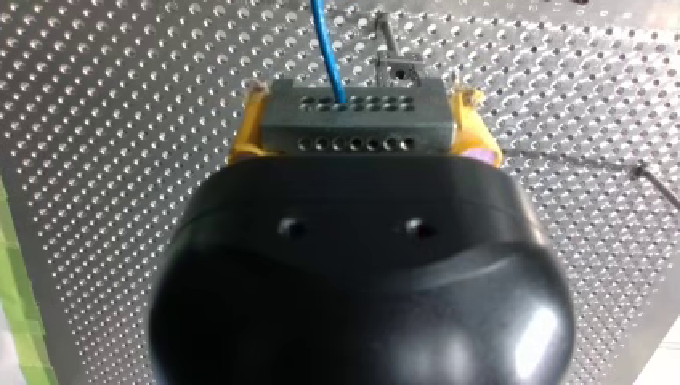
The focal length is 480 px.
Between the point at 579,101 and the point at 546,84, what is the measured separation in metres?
0.039

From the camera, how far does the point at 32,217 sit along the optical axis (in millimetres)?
523

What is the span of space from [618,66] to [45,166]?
21.81 inches

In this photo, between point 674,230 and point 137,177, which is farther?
point 674,230

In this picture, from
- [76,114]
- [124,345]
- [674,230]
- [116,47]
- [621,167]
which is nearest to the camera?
[116,47]

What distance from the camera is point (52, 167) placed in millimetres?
488

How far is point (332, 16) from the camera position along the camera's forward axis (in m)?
0.405

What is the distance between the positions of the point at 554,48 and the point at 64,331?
65.4cm

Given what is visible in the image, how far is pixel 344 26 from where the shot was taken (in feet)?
1.344

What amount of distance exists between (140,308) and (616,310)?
0.593 meters

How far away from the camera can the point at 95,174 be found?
0.492 m

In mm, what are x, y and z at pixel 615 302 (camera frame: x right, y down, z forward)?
(339, 129, 592)

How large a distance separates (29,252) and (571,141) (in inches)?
23.51

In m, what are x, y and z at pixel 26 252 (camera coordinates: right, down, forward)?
(-0.357, 0.063, 0.551)

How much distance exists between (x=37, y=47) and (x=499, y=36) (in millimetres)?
402

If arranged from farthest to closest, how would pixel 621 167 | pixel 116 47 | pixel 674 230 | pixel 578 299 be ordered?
pixel 578 299 > pixel 674 230 > pixel 621 167 > pixel 116 47

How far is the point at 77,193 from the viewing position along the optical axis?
0.505 metres

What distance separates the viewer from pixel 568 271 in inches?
22.24

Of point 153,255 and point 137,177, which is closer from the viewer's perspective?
point 137,177

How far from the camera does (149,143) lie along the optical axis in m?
0.472

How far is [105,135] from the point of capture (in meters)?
0.468

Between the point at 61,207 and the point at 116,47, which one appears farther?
the point at 61,207

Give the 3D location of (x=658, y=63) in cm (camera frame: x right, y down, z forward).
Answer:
(28.3, -11.9, 42.6)
